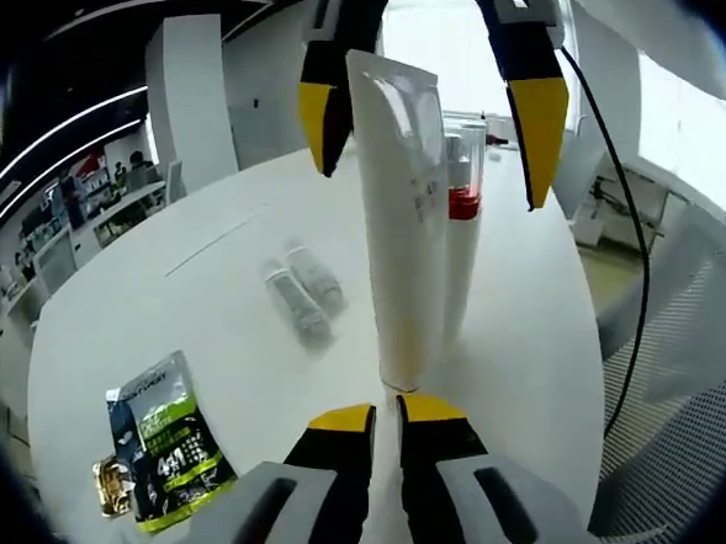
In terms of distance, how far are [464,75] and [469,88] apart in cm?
12.9

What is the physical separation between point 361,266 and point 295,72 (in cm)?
325.8

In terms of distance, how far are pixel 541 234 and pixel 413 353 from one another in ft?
1.176

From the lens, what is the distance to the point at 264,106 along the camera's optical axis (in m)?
2.813

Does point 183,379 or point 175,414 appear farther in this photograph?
point 183,379

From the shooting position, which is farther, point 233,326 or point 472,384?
point 233,326

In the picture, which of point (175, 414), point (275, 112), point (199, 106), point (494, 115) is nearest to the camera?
point (175, 414)

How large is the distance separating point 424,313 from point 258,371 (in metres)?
0.161

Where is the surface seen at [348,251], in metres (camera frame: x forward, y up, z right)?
(0.343, 0.027, -0.019)

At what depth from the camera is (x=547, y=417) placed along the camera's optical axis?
0.132 meters

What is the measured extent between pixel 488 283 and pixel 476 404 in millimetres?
145

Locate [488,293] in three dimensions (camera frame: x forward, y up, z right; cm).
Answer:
(25.0, -2.2, 13.1)

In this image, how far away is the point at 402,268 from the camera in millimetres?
90

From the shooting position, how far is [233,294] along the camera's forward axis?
0.288 m

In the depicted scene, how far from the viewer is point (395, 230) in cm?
8.1

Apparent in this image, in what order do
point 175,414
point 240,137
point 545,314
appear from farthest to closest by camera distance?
point 240,137, point 545,314, point 175,414

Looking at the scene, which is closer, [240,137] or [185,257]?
[185,257]

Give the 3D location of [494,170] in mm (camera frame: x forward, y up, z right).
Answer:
(674, 309, 393)

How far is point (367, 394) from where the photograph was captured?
0.176 m

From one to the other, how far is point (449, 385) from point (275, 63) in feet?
12.217

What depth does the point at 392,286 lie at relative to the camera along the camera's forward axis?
0.094 m

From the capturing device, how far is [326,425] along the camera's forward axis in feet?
0.258

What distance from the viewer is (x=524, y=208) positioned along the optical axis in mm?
428
